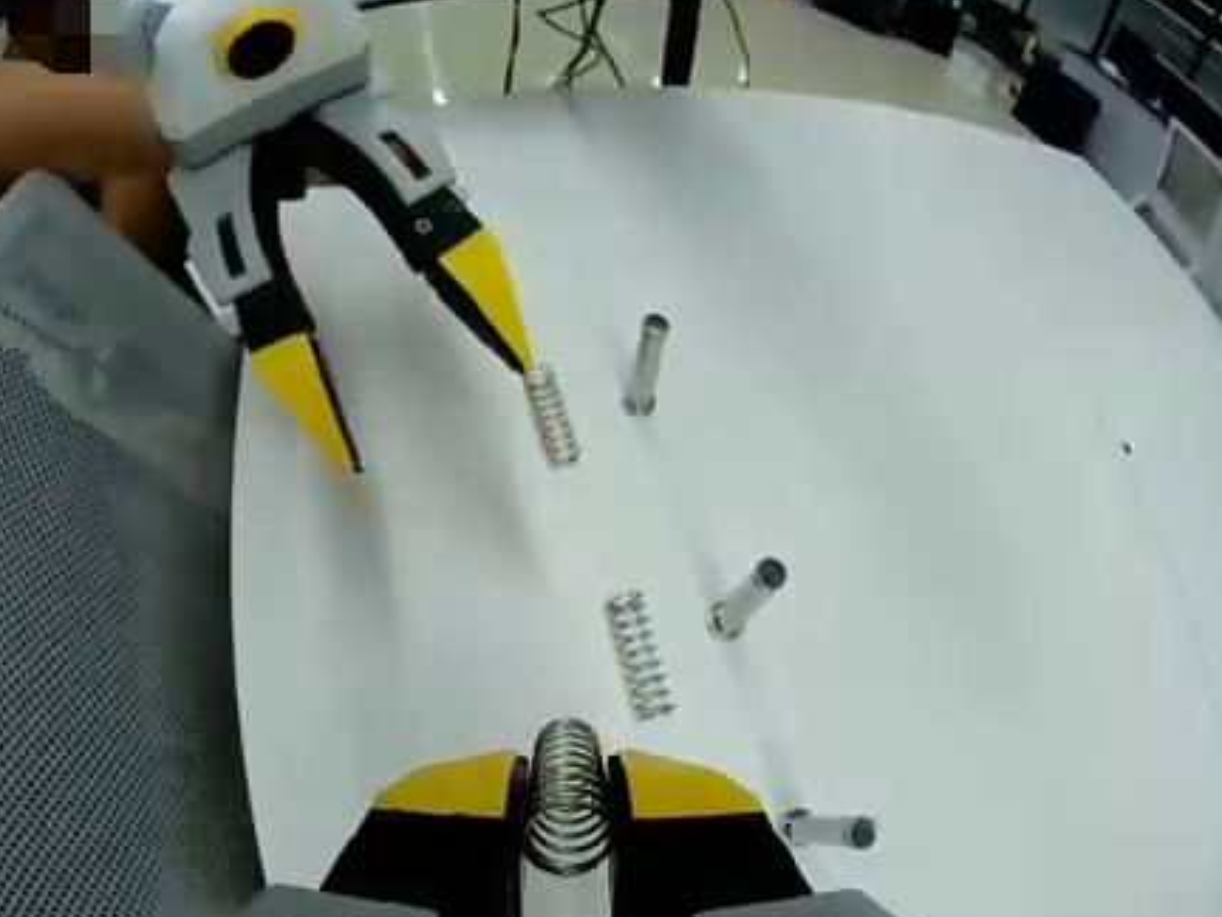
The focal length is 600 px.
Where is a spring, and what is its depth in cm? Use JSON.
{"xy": [626, 612], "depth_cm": 24.1}
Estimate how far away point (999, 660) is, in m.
0.228
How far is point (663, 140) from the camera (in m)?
0.436
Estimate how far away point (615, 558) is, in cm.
25.6
